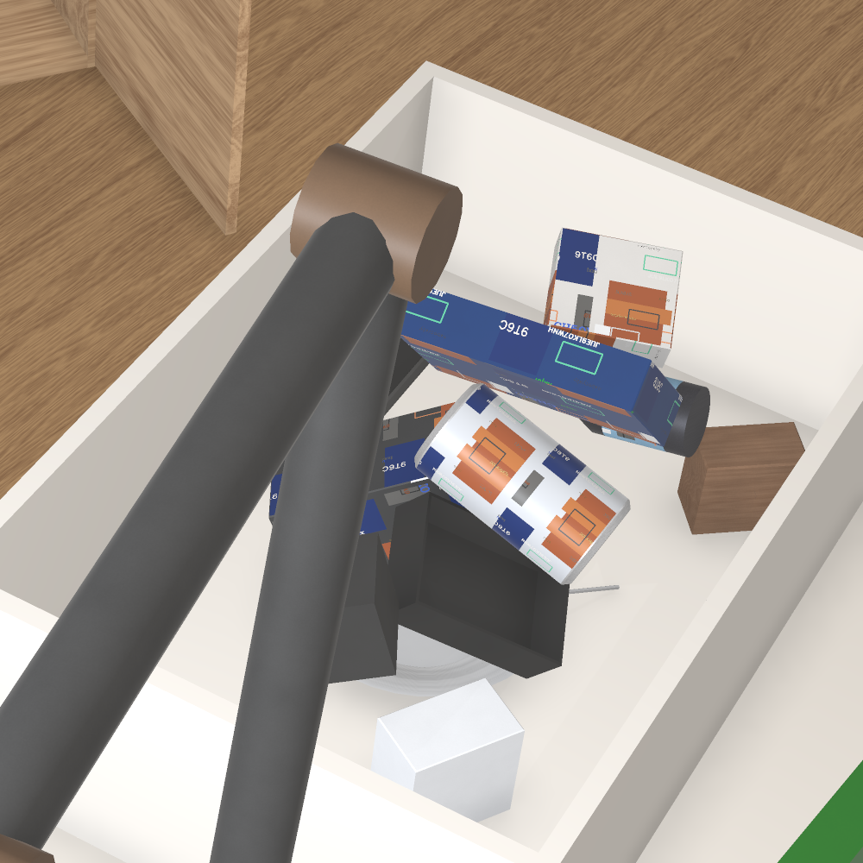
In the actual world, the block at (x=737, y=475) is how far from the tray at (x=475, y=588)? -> Approximately 0.8 feet
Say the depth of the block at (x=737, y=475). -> Approximately 6.3 feet
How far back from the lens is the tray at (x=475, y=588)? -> Approximately 5.8 feet
